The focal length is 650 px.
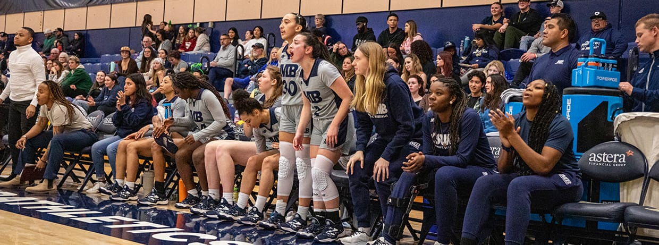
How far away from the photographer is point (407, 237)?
500 cm

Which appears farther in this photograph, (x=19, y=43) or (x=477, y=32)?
(x=477, y=32)

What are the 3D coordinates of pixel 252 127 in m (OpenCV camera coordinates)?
(-0.65, 0.04, 5.51)

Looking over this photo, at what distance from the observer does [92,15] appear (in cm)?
1723

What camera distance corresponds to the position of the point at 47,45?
16.2 m

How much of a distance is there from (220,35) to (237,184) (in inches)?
320

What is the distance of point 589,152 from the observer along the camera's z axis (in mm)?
4152

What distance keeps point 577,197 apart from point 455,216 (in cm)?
70

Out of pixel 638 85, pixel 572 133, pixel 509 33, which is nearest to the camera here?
pixel 572 133

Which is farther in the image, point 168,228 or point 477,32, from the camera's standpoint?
point 477,32

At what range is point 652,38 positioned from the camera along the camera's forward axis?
455cm

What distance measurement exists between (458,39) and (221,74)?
398 cm

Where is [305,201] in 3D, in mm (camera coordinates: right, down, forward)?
(-177, 591, 4891)

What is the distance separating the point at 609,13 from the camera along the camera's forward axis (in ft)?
29.0

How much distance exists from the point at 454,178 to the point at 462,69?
4.60 meters

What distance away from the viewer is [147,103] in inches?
267

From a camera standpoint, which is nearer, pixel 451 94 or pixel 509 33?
pixel 451 94

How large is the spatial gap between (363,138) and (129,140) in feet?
9.82

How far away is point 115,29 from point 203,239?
1339 centimetres

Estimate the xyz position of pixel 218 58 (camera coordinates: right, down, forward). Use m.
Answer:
(-1.96, -1.13, 11.52)

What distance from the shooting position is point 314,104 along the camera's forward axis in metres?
4.80

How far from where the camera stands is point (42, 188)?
6.80m

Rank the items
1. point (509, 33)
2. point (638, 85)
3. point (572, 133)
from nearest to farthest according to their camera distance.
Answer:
point (572, 133) < point (638, 85) < point (509, 33)
